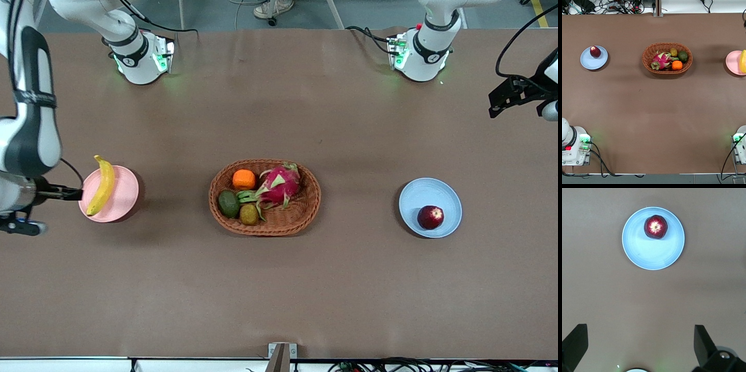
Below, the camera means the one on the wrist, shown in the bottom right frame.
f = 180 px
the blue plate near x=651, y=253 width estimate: 20.1cm.
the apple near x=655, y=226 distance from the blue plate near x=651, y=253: 11.8cm.
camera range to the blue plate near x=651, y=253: 60.5cm.
